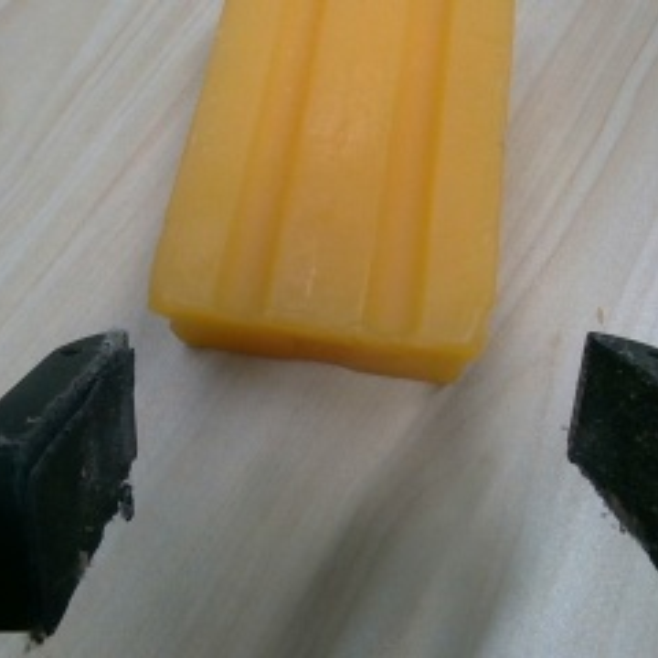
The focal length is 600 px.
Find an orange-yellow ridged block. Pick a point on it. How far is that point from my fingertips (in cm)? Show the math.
Where the fingertips would meet: at (352, 368), depth ~ 11.4 cm
Orange-yellow ridged block: at (333, 237), depth ~ 12.6 cm
Forward = object depth - fingertip depth = 12.6 - 11.4 = 1.2 cm
Right of the fingertips ~ -0.3 cm
Down from the fingertips ~ -2.7 cm
Distance = sqrt(forward**2 + right**2 + down**2) = sqrt(1.2**2 + (-0.3)**2 + (-2.7)**2) = 3.0 cm
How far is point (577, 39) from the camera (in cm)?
17.6
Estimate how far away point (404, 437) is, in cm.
14.3
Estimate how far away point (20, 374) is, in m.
0.152
